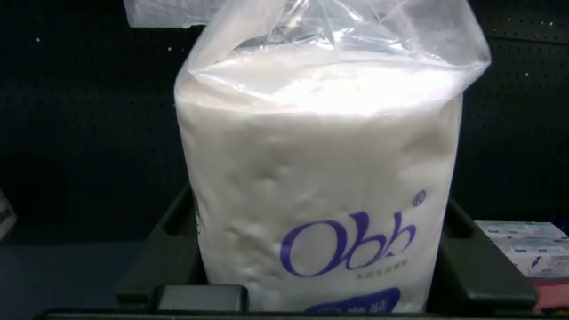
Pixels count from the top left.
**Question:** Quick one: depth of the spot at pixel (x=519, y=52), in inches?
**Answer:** It's roughly 25.0 in from the lens.

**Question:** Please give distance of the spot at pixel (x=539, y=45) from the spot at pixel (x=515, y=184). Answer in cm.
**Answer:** approx 36.7 cm

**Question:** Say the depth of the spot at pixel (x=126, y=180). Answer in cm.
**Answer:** That's 57.9 cm.

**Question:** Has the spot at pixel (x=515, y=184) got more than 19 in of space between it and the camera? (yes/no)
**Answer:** Yes

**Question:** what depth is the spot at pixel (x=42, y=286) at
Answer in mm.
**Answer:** It's about 403 mm away.

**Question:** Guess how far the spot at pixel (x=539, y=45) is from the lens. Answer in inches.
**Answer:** Maybe 24.9 in.

